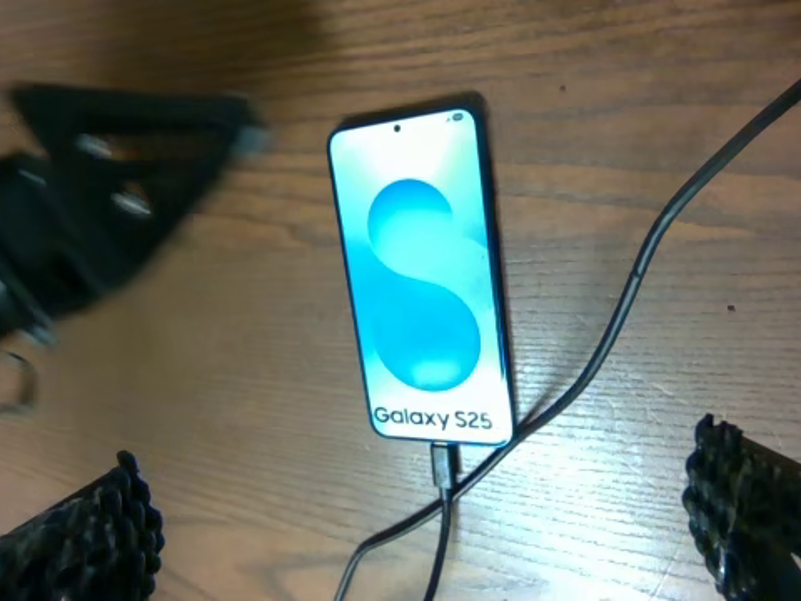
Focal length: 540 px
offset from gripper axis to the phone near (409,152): right: 0.2 centimetres, up: 3.0 centimetres
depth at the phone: 24.1 centimetres
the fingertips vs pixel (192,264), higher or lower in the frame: lower
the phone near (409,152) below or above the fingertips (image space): above
